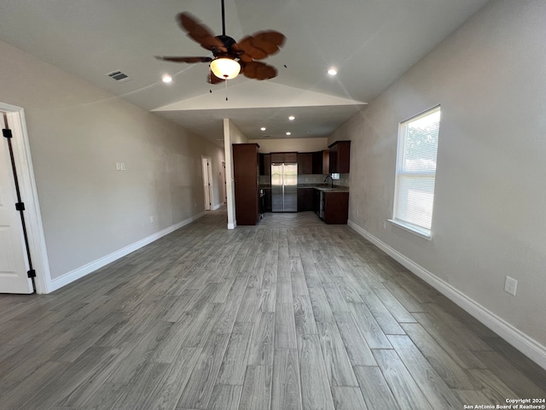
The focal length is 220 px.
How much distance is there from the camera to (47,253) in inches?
102

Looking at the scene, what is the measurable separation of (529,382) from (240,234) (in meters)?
4.34

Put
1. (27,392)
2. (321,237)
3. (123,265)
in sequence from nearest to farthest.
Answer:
(27,392), (123,265), (321,237)

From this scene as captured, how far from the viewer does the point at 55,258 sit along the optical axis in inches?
105

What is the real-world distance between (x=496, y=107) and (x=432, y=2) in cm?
107

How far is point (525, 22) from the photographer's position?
61.5 inches

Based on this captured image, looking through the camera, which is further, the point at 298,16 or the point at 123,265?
the point at 123,265

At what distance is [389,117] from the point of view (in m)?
3.55

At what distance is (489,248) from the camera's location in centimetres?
186

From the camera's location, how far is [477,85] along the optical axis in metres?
1.94

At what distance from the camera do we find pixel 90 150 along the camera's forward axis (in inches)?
123

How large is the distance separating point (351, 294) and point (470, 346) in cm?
100

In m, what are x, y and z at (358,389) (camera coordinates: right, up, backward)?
(0.53, -1.13, -1.34)

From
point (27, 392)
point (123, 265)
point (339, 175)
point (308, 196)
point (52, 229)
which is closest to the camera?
point (27, 392)

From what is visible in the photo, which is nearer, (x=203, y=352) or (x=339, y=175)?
(x=203, y=352)

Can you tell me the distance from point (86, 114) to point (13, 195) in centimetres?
137

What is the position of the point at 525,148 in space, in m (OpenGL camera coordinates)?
(1.83, 0.41, -1.58)

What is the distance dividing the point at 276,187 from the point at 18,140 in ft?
19.8

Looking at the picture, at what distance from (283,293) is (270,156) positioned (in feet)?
19.7

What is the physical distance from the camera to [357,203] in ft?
16.8

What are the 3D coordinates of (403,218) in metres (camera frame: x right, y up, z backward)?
(1.99, -0.20, -3.33)

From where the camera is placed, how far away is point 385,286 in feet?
8.41

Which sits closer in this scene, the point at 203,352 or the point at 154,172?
the point at 203,352
